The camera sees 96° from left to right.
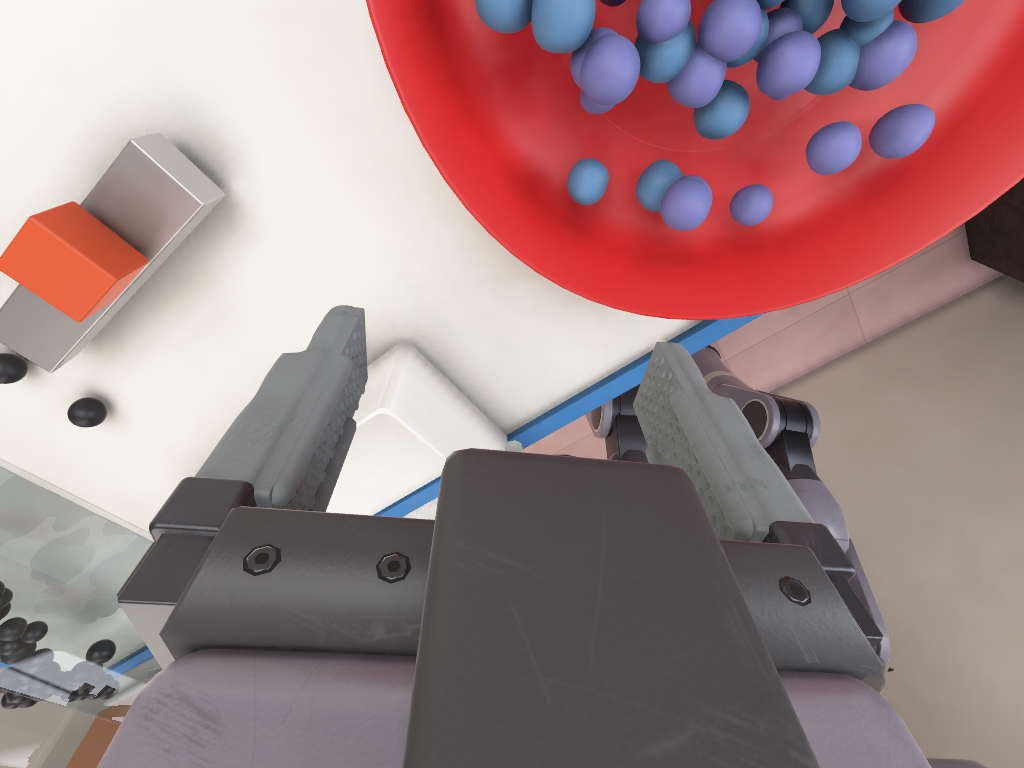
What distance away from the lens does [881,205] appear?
309 mm

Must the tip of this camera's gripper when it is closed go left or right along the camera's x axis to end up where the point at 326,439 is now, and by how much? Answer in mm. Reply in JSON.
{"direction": "left", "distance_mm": 46}

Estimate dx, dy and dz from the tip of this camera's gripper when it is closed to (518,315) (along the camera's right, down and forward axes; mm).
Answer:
(7, -52, 250)

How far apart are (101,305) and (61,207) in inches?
2.44

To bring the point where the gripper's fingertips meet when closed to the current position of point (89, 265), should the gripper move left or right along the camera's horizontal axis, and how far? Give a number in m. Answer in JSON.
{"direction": "left", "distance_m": 0.255}

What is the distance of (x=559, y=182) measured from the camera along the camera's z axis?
32.0cm

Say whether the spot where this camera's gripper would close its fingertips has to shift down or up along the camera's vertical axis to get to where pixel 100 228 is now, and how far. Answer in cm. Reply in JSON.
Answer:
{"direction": "up", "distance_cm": 9.1}

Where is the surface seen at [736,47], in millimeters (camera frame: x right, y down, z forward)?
(105, -158, 218)

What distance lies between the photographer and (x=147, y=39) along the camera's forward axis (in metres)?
0.290

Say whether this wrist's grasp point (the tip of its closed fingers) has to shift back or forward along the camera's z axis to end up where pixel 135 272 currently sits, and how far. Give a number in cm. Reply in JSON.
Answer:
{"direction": "forward", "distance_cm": 15.0}

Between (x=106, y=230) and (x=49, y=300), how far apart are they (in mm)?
56

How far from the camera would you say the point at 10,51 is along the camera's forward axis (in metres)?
0.292

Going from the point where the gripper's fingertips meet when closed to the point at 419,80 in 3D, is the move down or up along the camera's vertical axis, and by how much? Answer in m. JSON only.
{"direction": "up", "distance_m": 0.153}

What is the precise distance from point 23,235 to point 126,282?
52 millimetres

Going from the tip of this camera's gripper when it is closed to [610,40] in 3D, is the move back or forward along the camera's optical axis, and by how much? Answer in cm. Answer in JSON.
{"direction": "forward", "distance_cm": 5.8}

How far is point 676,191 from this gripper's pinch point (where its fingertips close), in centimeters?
17.0

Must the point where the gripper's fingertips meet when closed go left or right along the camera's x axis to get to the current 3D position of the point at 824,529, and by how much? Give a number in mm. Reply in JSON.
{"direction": "right", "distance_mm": 64}

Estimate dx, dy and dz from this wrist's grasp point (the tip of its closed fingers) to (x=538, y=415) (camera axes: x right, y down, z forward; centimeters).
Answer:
(2.8, 4.0, 31.7)

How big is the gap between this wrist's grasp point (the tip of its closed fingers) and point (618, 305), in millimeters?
174

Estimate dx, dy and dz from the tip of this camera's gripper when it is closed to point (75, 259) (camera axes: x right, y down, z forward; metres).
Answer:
(-0.262, -0.067, 0.121)
